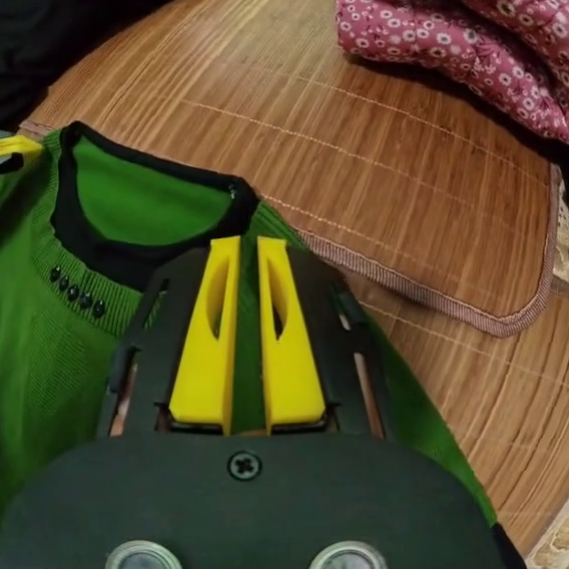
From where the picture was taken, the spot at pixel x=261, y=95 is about 0.25 m away.
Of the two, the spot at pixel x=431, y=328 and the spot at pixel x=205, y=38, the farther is the spot at pixel x=205, y=38.
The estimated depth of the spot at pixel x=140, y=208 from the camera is 0.25 m.
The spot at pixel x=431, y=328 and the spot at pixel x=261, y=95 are 0.28 m apart.
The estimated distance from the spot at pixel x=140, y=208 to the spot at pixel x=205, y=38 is 0.26 m.
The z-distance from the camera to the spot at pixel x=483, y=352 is 0.22 m.
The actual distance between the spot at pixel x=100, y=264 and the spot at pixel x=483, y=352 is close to 0.37 m.
